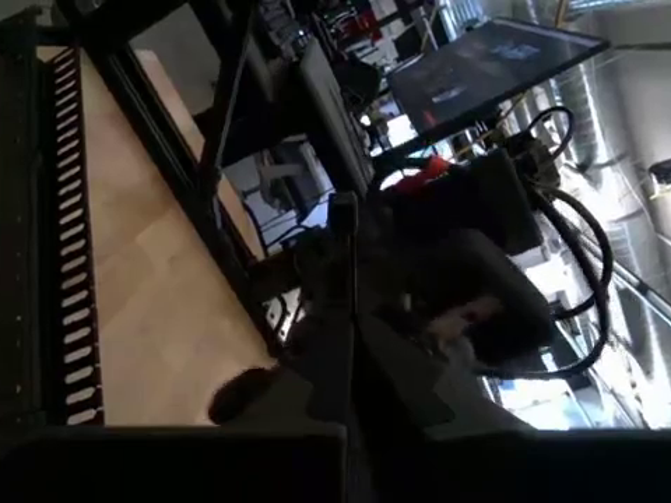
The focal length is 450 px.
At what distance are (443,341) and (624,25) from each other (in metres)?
5.118

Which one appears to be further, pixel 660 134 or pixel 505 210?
pixel 660 134

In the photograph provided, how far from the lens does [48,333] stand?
30.4cm

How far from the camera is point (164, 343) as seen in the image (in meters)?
0.434

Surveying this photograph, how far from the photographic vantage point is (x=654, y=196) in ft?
14.493

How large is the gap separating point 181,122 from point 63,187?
31.3 cm

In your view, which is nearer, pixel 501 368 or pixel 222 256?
pixel 501 368

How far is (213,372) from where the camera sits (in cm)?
49.3

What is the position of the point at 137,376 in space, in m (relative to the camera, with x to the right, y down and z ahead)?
(-0.173, 0.109, 0.382)

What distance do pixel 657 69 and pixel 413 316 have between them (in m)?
4.886

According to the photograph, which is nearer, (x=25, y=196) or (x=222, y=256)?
(x=25, y=196)

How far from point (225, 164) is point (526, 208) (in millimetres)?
816

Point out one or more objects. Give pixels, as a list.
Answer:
- thin stem (348, 302)

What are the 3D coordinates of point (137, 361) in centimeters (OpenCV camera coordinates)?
(-17.6, 9.7, 39.0)

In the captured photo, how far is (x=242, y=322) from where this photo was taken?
0.603m

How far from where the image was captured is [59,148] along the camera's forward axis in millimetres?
375

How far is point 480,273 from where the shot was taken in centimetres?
19.5

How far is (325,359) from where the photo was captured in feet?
0.257
